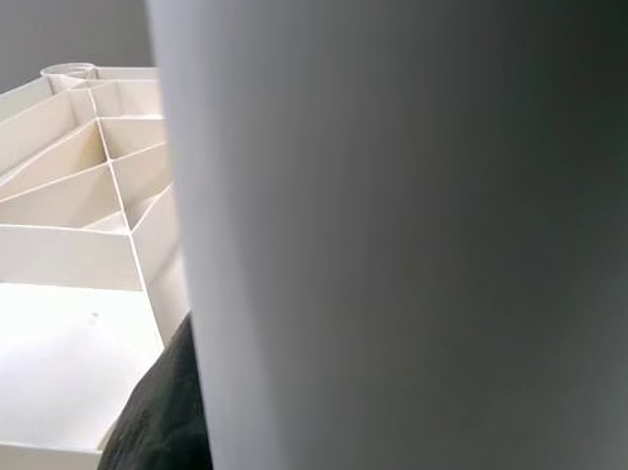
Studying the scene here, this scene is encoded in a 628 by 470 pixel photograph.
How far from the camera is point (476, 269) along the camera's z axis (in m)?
0.052

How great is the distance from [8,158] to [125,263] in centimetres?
16.1

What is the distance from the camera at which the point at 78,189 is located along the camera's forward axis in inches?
11.10

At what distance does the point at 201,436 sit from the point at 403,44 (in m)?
0.053

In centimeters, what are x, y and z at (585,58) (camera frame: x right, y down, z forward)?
(2.4, -1.5, 4.4)

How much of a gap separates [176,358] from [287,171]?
0.035 metres

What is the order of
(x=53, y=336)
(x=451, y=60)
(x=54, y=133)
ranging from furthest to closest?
1. (x=54, y=133)
2. (x=53, y=336)
3. (x=451, y=60)

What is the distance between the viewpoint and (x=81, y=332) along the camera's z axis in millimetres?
222

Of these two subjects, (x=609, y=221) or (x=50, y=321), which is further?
(x=50, y=321)

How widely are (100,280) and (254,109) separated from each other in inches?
8.68

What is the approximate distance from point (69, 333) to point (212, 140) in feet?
0.651

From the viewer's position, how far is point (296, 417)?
0.206ft

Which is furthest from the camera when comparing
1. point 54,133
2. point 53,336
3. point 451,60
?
point 54,133

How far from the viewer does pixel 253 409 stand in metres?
0.065

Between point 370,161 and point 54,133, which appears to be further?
point 54,133

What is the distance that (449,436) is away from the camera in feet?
0.201

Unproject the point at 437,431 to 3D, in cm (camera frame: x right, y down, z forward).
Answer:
(1.5, 2.4, 6.1)

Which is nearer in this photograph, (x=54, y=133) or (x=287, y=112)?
(x=287, y=112)

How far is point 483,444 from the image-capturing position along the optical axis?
0.062 meters

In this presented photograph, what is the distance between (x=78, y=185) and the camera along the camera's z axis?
0.926 feet

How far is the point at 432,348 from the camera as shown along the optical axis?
5.6 cm

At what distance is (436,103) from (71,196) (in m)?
0.275

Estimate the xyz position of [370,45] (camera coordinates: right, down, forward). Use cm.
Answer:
(0.5, -1.7, 4.6)
